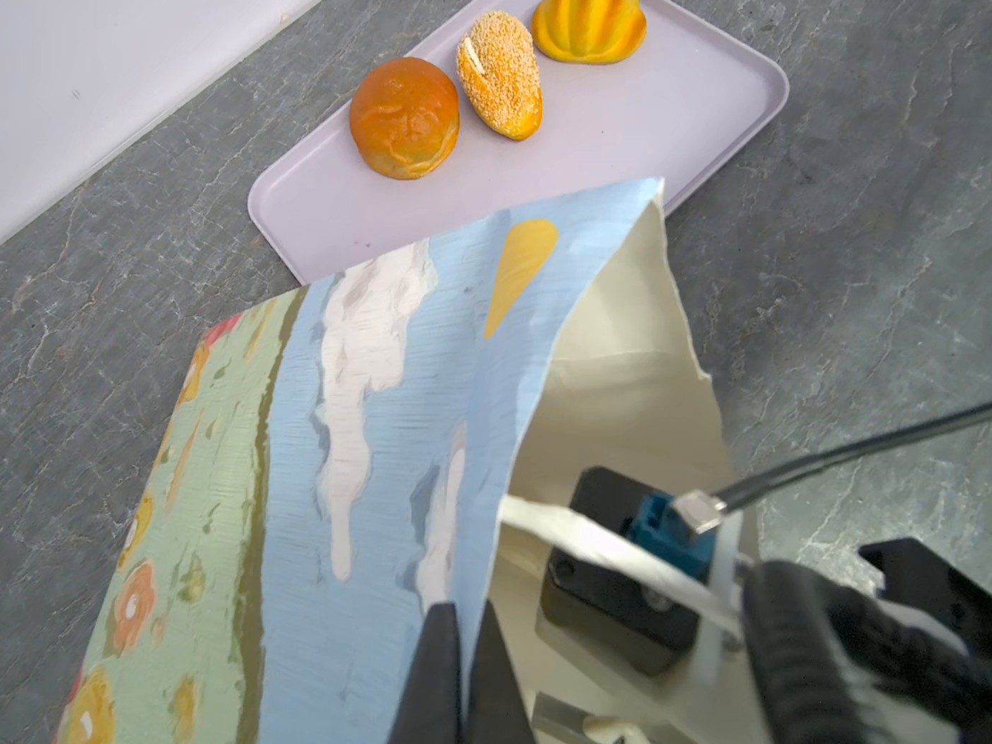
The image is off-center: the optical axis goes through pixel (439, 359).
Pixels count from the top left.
[request] What is the vector from the point where the gripper's fingertips close together to the bun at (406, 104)? Camera axes: x right, y down, z forward. Unit: mm.
[reply] -34, -235, 280
